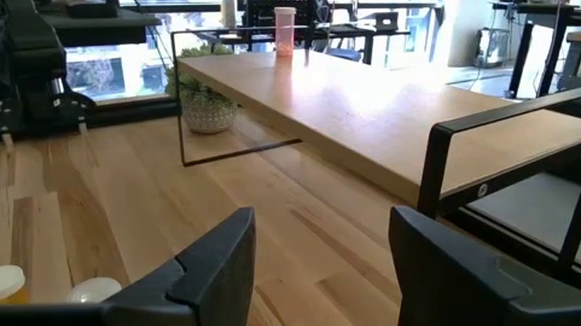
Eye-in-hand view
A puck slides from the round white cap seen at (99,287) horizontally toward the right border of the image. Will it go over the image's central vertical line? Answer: yes
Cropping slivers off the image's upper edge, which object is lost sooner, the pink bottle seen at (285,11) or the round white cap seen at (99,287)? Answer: the pink bottle
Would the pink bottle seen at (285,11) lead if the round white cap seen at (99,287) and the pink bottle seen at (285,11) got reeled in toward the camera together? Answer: no
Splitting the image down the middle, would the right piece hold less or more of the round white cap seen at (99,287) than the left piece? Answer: less
